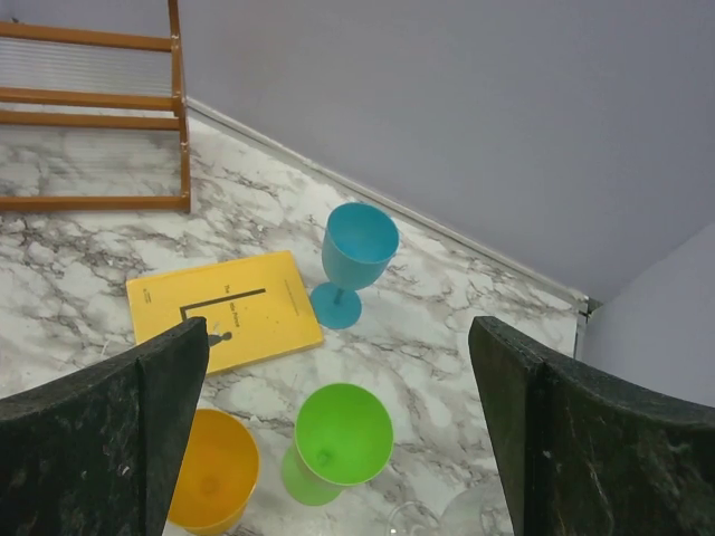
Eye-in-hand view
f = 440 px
**Say whether the surface at (409, 192) is located less than 42 centimeters from the camera that shot this. Reply YES or NO.**
NO.

**In terms of distance from the camera, does the surface at (149, 432) exceed the surface at (249, 120)? Reply YES or NO.**
NO.

**Please tell me the depth of the surface at (77, 417) as seen from the camera.**
About 7.8 centimeters.

**Range to the surface at (355, 44)?**
About 59.9 centimeters.

**what depth is the surface at (546, 170) at**
About 61.9 centimeters.

**Estimate, in the real 3D scene, the distance from the surface at (358, 452) to the surface at (409, 192).**
About 45.6 centimeters.

**How far is the surface at (358, 452) from me, looking through this camera?**
About 41.3 centimeters.

